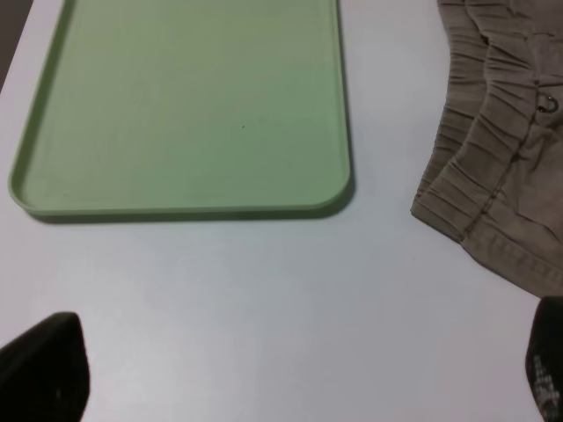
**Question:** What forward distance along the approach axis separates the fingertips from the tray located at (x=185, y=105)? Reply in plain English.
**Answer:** It's 36.1 centimetres.

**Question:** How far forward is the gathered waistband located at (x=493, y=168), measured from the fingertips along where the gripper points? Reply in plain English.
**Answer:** About 28.0 centimetres along the axis.

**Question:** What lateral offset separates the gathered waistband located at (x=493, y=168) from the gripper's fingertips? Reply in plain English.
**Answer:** Roughly 15.3 centimetres to the right for the gathered waistband located at (x=493, y=168).

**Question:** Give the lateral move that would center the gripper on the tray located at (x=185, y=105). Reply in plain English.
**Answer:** Probably 8.9 centimetres to the left.

